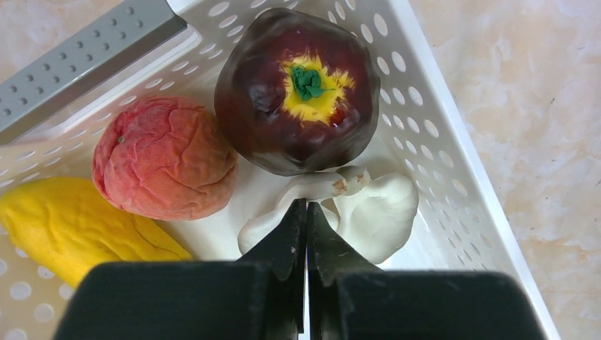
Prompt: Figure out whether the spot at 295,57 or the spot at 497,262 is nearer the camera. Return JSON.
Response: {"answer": "spot at 295,57"}

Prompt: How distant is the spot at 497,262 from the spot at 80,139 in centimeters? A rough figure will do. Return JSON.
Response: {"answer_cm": 20}

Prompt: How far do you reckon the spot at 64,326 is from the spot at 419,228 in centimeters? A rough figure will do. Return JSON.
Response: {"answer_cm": 21}

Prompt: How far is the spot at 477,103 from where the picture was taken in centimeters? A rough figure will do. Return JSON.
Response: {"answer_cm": 19}

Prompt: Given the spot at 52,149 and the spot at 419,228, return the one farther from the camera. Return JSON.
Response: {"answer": "spot at 419,228"}

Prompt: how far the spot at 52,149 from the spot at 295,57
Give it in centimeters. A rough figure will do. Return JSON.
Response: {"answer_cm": 12}

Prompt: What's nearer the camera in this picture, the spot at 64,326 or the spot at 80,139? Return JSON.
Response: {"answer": "spot at 64,326"}

